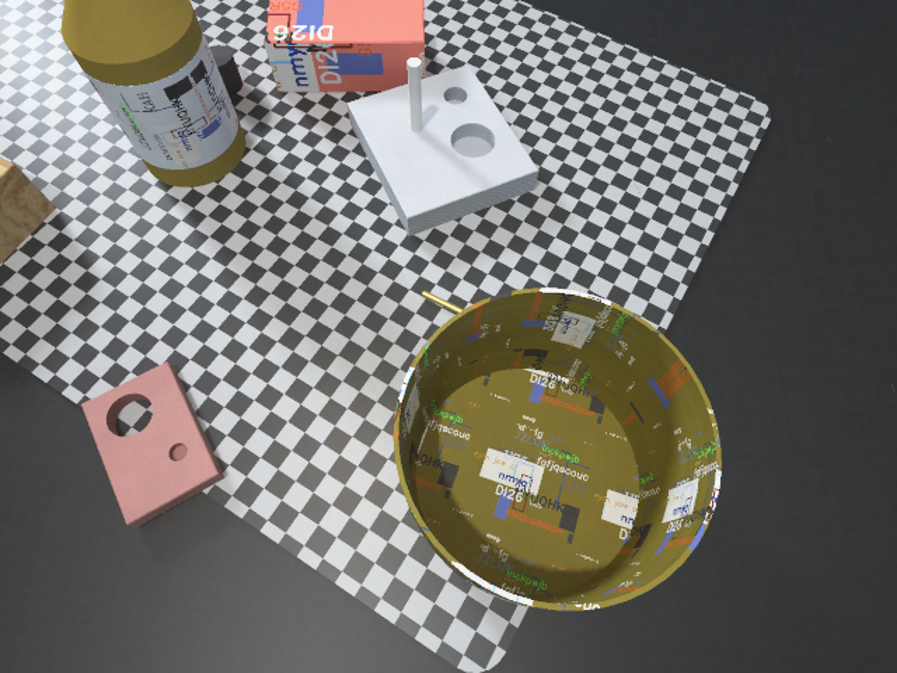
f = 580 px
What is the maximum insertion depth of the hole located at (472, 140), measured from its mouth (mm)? 10
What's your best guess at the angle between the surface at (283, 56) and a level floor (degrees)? 90
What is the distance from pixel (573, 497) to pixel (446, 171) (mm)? 182
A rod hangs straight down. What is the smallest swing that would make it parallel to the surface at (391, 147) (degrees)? 90
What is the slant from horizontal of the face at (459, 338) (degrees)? 89
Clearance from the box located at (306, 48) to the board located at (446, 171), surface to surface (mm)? 6
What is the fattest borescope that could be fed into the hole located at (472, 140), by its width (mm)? 25
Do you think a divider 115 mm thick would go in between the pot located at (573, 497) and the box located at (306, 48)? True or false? true
